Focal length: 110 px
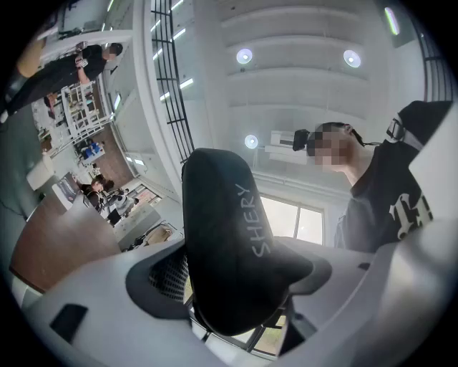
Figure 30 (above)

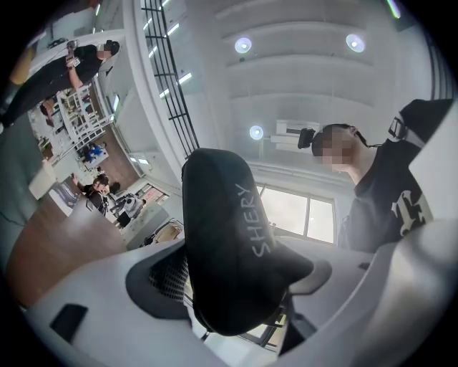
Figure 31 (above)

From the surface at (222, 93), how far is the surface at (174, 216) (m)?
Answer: 4.86 m.
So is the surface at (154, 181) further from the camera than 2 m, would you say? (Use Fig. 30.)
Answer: Yes.
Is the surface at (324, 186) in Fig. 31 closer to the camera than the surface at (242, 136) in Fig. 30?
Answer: Yes.
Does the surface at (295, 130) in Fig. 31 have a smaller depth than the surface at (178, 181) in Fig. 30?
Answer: Yes.
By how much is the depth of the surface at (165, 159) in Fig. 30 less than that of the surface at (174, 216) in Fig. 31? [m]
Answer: 0.64 m.
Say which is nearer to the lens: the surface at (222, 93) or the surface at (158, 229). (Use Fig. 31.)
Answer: The surface at (158, 229).
